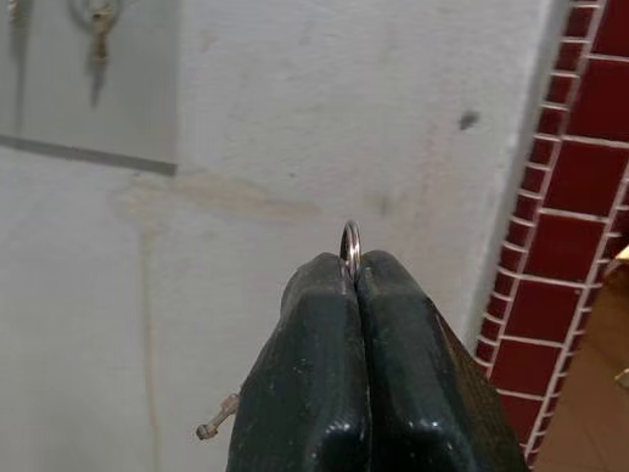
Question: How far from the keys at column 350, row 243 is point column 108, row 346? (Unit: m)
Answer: about 0.48m

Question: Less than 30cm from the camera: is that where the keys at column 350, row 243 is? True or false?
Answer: true

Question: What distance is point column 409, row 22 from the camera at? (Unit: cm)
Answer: about 37cm

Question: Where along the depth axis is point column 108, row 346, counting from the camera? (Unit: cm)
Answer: about 51cm

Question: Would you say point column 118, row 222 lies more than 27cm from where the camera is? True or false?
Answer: true

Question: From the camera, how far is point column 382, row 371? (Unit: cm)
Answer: about 6cm

